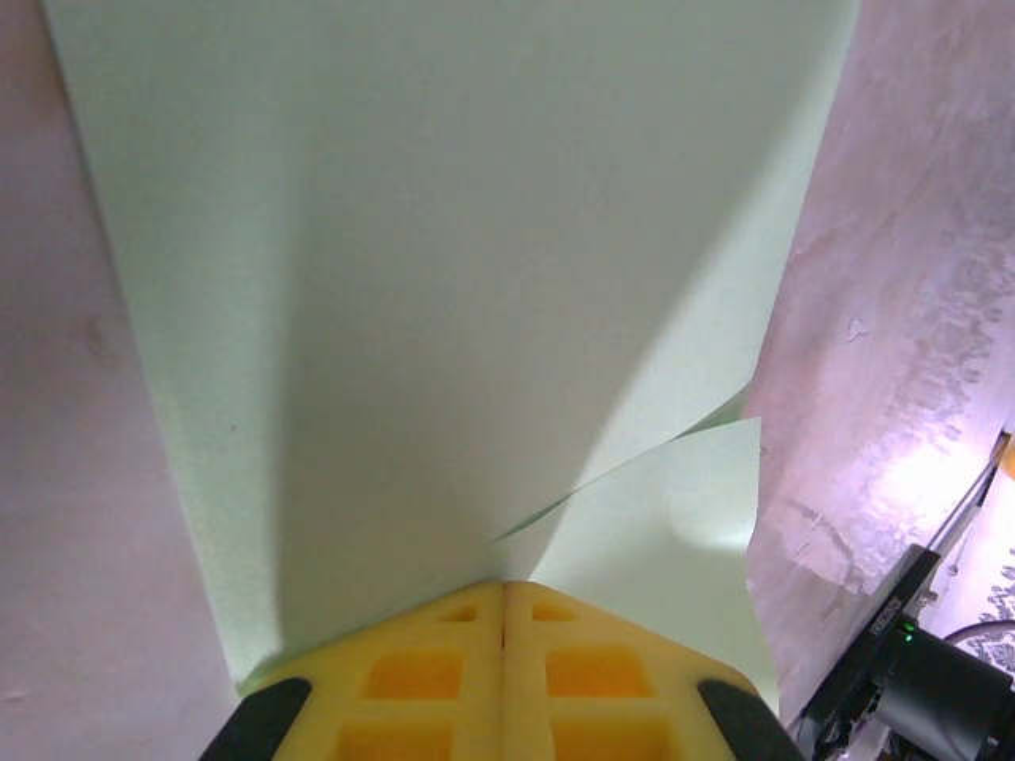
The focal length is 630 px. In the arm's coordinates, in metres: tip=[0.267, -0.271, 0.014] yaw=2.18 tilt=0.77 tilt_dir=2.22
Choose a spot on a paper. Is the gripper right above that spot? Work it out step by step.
Paper: at (452, 252)
Going straight down, the gripper lands at: (495, 608)
Gap right in the picture ≈ -0.007 m
Gap up in the picture ≈ 0.055 m
Picture right, in the arm's axes = (cos(yaw), sin(yaw)) = (cos(2.18), sin(2.18)) = (-0.572, 0.820)
Picture up, in the arm's axes = (-sin(yaw), cos(yaw)) = (-0.820, -0.572)
Move = gap right × picture right + gap up × picture up = -0.007 × (-0.572, 0.820) + 0.055 × (-0.820, -0.572) = (-0.041, -0.037) m
Goal = tip + move = (0.267, -0.271) + (-0.041, -0.037) = (0.226, -0.308) m
Distance to move = √((-0.041)² + (-0.037)²) = 0.055 m
Lined up (within 0.02 m)? 0.055 ≥ 0.02, so no
